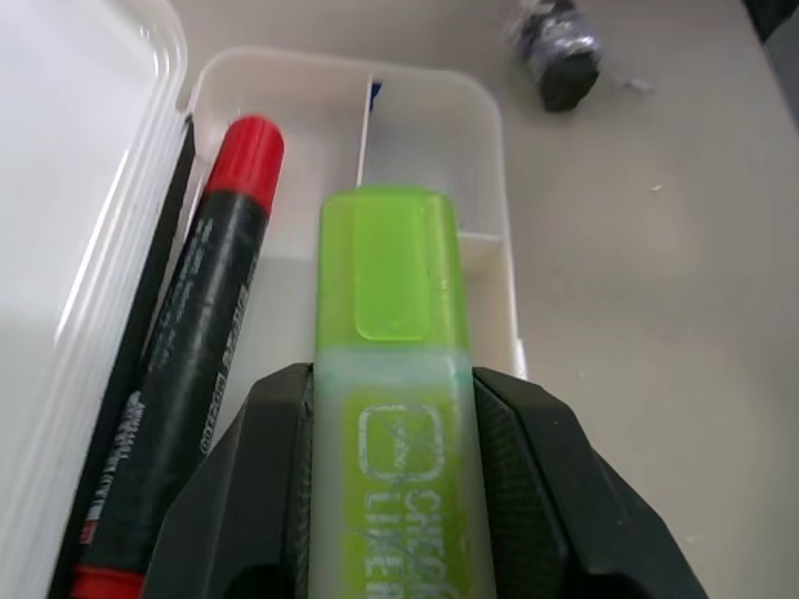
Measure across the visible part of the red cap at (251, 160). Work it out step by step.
Actual size ~ 1.7 cm
Edges: (220, 150), (281, 171)
Apparent size = sqrt((281 - 220)**2 + (171 - 150)**2) = 65 px
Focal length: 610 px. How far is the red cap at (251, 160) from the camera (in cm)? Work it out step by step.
Distance = focal length * actual size / apparent size = 610 * 1.7 / 65 = 16.0 cm
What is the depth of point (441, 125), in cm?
18.9
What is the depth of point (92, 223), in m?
0.143
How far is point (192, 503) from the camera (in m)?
0.065
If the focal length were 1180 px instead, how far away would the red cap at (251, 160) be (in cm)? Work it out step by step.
Distance = focal length * actual size / apparent size = 1180 * 1.7 / 65 = 30.9 cm
